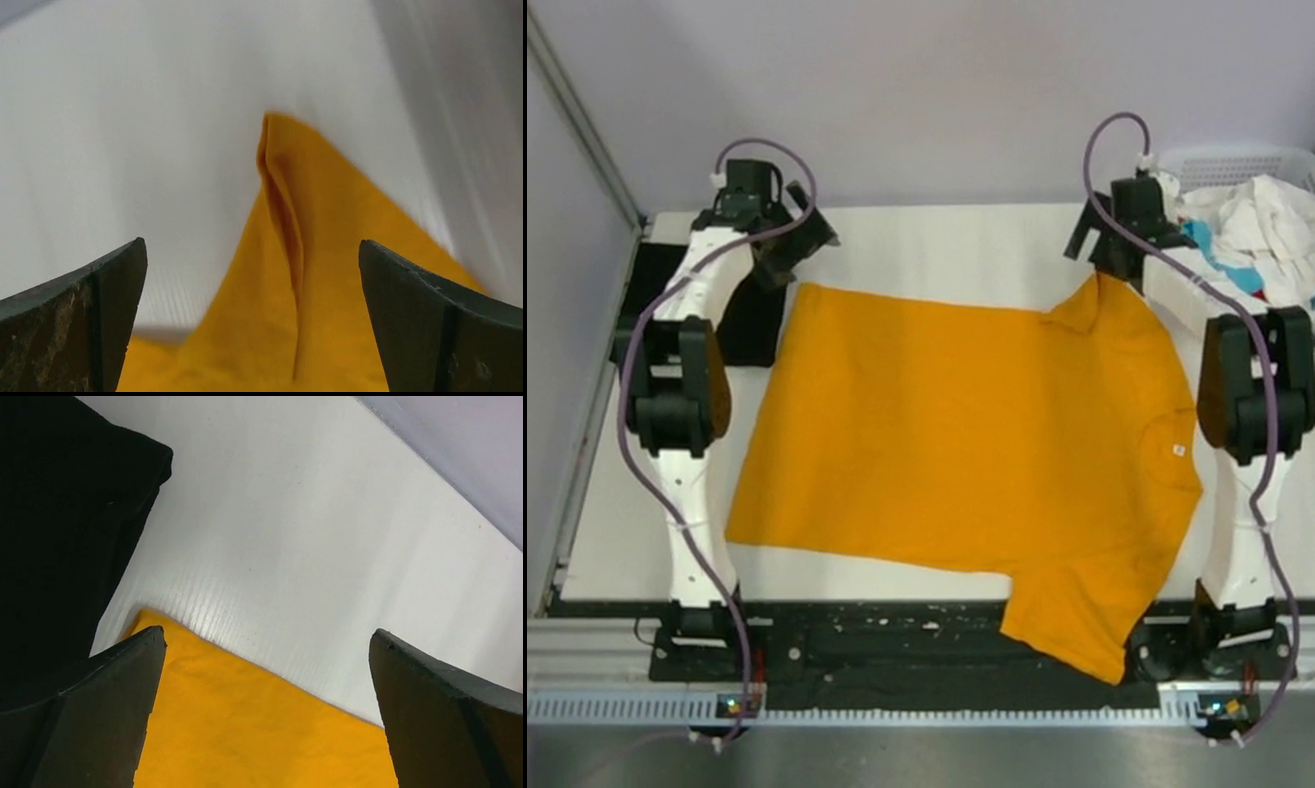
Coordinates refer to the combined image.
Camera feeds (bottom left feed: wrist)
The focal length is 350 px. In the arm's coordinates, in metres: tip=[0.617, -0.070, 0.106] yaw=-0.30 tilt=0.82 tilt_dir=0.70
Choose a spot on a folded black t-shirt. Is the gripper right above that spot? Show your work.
Folded black t-shirt: pixel (9, 542)
Where the gripper would land: (202, 601)
Gap right in the picture ~ -0.088 m
Gap up in the picture ~ 0.039 m
Picture right, in the arm's axes = (cos(yaw), sin(yaw)) = (cos(-0.30), sin(-0.30)) = (0.955, -0.296)
Picture up, in the arm's axes = (-sin(yaw), cos(yaw)) = (0.296, 0.955)
Move = gap right * picture right + gap up * picture up = -0.088 * (0.955, -0.296) + 0.039 * (0.296, 0.955) = (-0.072, 0.063) m
Goal = tip + move = (0.617, -0.070) + (-0.072, 0.063) = (0.545, -0.007) m
Length of the move = sqrt((-0.072)**2 + 0.063**2) = 0.096 m
Lined up (within 0.02 m)? 0.096 >= 0.02, so no
